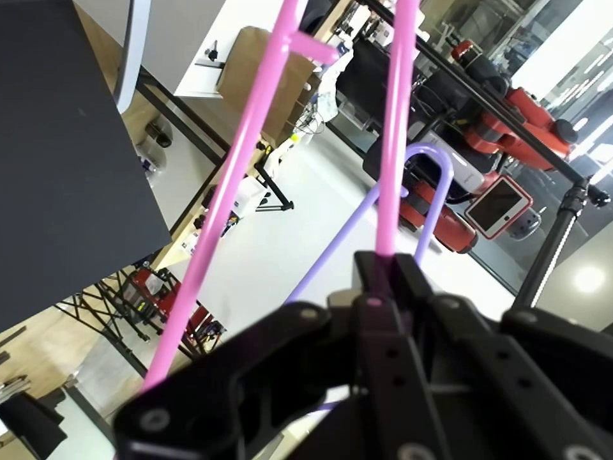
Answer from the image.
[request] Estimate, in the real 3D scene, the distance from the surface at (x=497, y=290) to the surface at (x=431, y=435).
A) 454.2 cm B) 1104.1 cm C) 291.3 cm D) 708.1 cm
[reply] C
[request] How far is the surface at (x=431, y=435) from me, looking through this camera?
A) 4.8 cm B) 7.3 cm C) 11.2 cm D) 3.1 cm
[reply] B
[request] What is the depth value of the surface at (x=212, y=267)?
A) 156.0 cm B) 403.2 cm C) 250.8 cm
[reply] C
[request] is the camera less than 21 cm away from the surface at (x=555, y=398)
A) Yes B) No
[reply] A
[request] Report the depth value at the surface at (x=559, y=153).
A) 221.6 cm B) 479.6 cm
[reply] A
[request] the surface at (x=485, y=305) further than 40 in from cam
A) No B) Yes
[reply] B
